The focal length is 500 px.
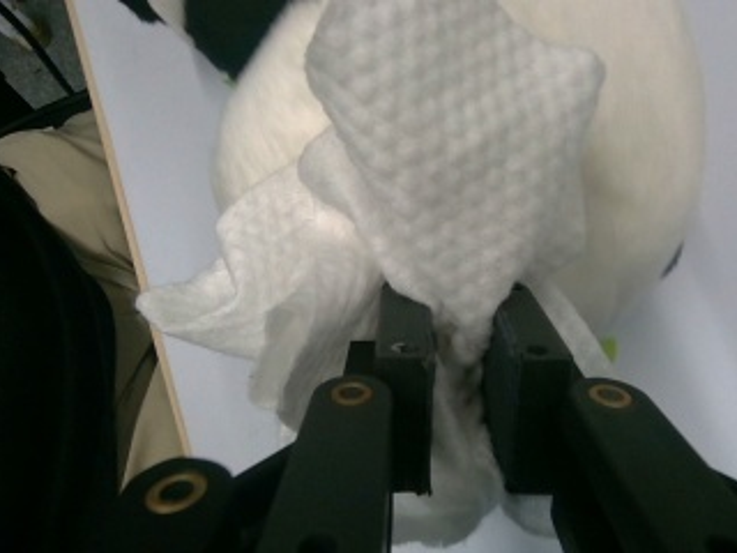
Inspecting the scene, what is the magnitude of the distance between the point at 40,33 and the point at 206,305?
1.281 metres

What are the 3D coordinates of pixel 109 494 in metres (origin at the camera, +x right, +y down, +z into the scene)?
(-0.161, 0.136, 0.322)

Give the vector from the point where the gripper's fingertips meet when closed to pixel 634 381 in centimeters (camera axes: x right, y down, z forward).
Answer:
(8.5, 3.3, 7.2)

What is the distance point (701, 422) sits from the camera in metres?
0.177

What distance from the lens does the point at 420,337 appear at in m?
0.079

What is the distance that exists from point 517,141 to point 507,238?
0.64 inches

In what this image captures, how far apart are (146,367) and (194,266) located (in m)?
0.164

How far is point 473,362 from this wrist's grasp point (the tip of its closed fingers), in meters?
0.022

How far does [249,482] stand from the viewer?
0.063 metres

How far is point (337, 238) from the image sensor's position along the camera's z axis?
0.094 m

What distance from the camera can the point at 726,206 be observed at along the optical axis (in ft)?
0.623

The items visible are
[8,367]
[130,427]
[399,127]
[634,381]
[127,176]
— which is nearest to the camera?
[399,127]

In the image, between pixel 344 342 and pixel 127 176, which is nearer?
pixel 344 342

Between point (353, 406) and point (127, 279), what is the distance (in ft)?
1.102

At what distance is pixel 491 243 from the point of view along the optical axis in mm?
86

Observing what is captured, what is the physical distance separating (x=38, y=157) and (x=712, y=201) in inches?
15.41

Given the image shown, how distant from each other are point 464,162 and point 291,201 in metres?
0.034

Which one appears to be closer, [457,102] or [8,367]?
[457,102]

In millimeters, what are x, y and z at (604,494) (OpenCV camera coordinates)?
(26, 24, 54)

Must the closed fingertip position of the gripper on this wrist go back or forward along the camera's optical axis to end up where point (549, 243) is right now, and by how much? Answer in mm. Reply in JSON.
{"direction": "back", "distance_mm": 18}

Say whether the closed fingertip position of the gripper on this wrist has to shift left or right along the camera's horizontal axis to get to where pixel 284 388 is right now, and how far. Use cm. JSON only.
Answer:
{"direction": "left", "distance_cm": 3.2}

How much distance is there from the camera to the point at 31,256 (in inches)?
12.36

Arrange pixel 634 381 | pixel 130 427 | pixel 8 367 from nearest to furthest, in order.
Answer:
pixel 634 381
pixel 8 367
pixel 130 427

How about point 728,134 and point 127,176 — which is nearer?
point 728,134

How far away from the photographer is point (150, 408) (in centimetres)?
33.6

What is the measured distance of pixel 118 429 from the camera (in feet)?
1.089

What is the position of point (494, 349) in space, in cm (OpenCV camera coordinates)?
(2.2, 1.3, 8.6)
